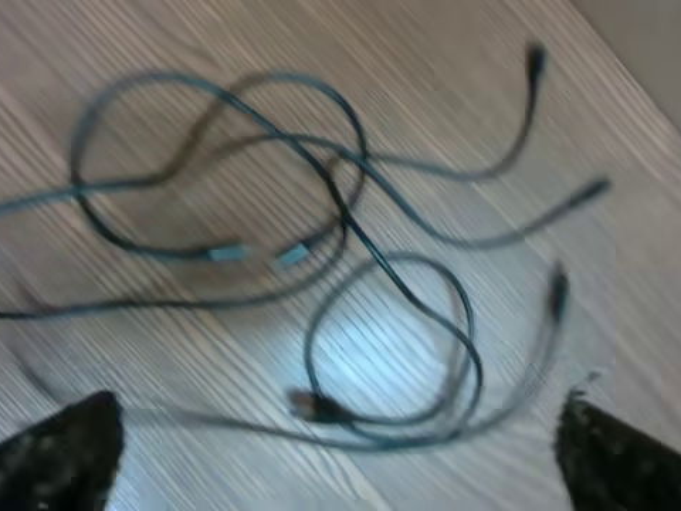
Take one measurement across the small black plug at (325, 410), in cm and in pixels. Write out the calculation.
Physical size ≈ 4.8 cm
Edge pixels: (288, 398), (351, 419)
Size in pixels = √((351 − 288)² + (419 − 398)²) = 66 px
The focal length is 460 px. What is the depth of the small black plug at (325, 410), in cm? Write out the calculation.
Distance = focal length × physical size ÷ size in pixels = 460 × 4.8 ÷ 66 = 33.5 cm
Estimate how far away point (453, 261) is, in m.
0.35
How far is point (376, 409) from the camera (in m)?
0.34
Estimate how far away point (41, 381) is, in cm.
30.4
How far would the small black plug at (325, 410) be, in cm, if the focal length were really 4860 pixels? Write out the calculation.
Distance = focal length × physical size ÷ size in pixels = 4860 × 4.8 ÷ 66 = 353.5 cm
